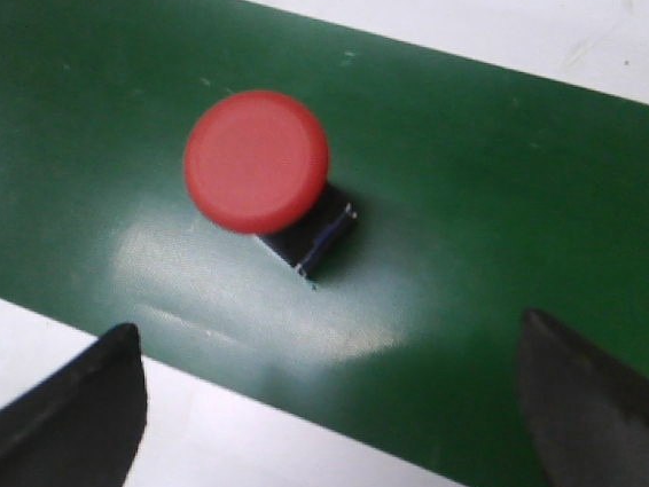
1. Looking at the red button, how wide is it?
1.4 in.
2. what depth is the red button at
5.5 in.
